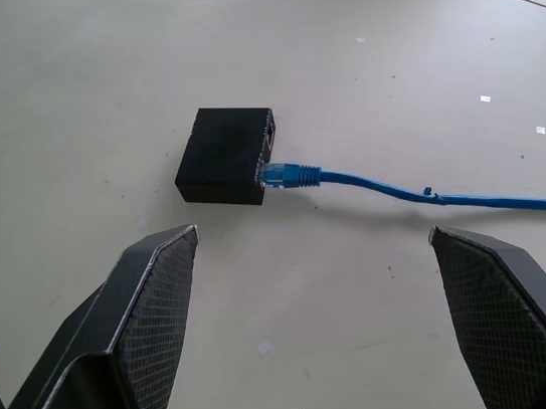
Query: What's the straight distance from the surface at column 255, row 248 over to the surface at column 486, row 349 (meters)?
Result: approx 0.136 m
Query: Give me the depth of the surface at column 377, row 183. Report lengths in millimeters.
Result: 199 mm.
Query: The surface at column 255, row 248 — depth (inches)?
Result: It's 7.9 in away.
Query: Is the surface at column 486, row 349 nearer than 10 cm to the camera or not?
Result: Yes.
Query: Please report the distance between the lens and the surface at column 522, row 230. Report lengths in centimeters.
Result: Looks like 18.2 cm.
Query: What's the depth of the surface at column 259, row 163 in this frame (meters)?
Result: It's 0.210 m away.
